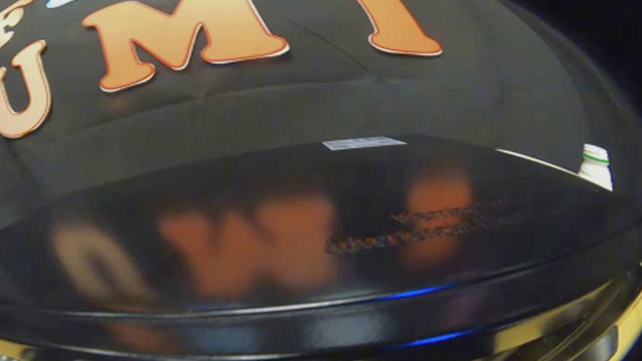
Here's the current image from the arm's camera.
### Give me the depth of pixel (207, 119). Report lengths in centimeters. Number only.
61.5

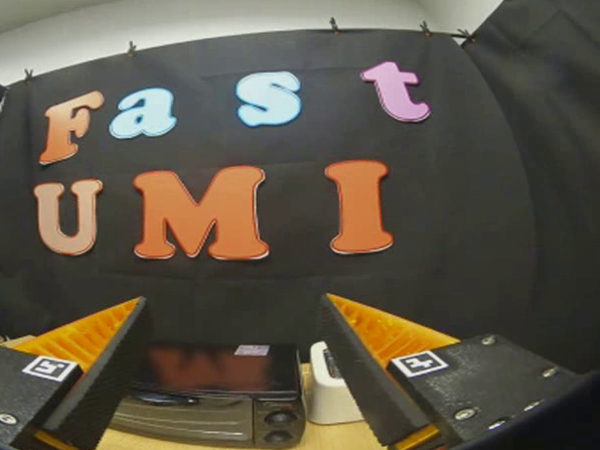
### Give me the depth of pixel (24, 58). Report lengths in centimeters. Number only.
147.4

